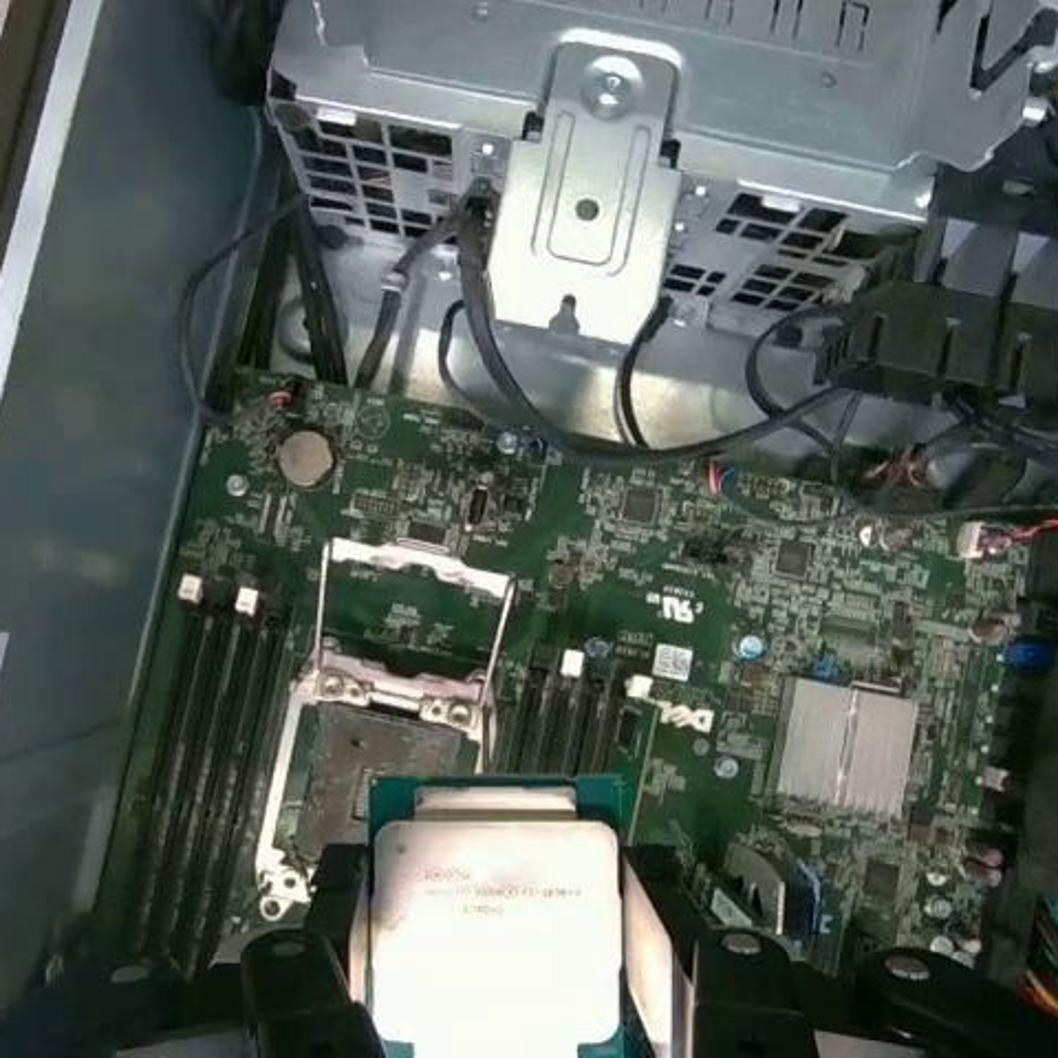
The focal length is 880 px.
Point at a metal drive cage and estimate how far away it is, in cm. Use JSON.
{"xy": [629, 135], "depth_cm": 24.5}
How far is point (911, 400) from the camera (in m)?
0.271
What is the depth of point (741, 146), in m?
0.247
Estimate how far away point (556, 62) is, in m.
0.247
